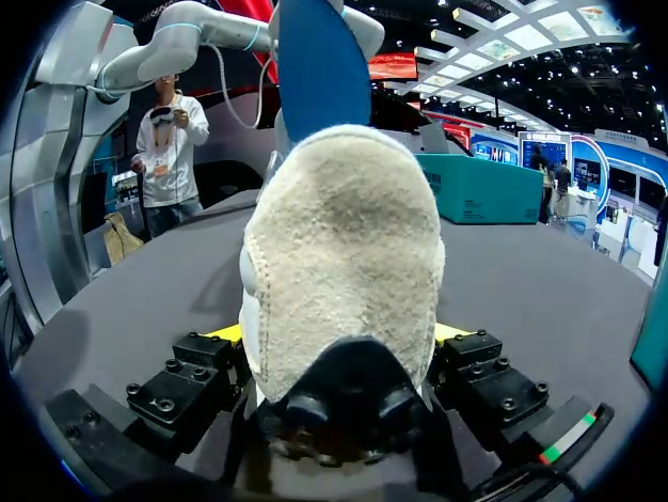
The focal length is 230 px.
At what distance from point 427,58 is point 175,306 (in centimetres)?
674.1

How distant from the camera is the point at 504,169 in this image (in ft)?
1.17

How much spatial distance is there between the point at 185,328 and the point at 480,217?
20.33 inches

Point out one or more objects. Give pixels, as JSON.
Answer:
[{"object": "insole", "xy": [317, 71]}]

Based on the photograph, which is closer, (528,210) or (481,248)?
(481,248)

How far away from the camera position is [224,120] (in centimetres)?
215.5

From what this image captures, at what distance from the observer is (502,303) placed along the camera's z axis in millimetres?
167

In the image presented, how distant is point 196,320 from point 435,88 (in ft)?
22.91

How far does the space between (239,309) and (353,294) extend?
0.509ft

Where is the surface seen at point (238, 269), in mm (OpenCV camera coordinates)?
(-111, 22, 247)

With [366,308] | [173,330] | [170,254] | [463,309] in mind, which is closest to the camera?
[366,308]

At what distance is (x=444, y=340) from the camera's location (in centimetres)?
8.3

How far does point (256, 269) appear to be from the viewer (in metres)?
0.06

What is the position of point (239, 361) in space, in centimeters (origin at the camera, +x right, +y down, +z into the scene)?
(-3.9, 4.6, 8.0)

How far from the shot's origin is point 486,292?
0.19 metres

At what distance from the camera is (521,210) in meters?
0.40

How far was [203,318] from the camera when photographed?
0.532 feet

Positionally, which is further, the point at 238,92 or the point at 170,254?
the point at 238,92
